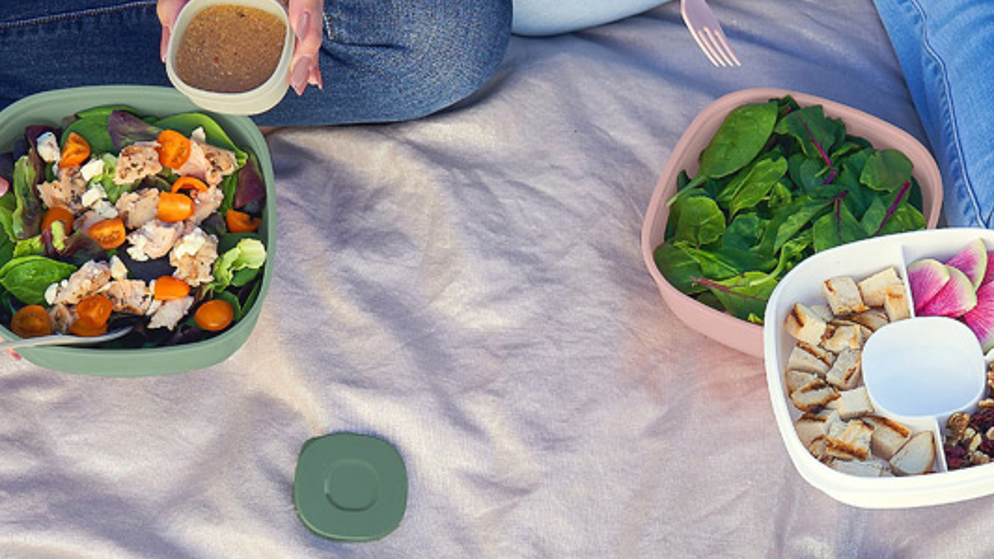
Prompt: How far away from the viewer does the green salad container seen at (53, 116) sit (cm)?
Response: Depth: 112.4 cm.

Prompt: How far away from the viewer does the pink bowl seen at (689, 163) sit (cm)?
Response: Depth: 121.1 cm.

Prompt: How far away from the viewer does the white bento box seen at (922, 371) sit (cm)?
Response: Depth: 99.4 cm.

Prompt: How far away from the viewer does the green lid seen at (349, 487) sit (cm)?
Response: Depth: 113.2 cm.

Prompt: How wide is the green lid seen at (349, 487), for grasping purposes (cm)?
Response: Just about 7.4 cm.

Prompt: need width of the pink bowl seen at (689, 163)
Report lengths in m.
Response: Roughly 0.190 m.

